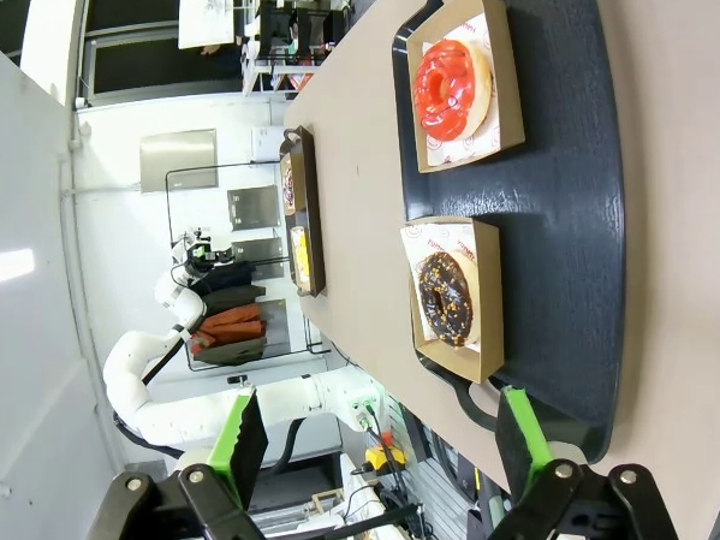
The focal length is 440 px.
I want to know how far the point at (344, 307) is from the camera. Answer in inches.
About 33.4 in from the camera.
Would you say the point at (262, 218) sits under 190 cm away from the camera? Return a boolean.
False
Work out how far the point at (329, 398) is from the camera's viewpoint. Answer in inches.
The point at (329, 398) sits about 43.6 in away.
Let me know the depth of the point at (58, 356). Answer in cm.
Its depth is about 299.4 cm.
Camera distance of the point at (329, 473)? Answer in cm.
538.9 cm.
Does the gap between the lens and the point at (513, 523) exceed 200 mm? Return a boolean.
False
